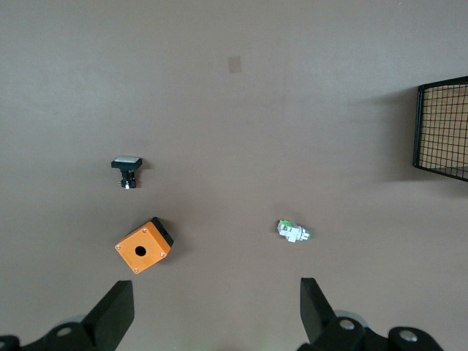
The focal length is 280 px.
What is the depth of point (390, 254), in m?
0.60
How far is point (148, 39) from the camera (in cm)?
52.2
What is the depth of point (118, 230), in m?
0.61
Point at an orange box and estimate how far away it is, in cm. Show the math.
Position in the image: (147, 245)
Edge pixels: (125, 260), (167, 232)
Size in pixels = sqrt((167 - 125)^2 + (260 - 232)^2) = 50 px
True size: about 9.5 cm
Depth = focal length * true size / size in pixels = 280 * 9.5 / 50 = 53.2 cm
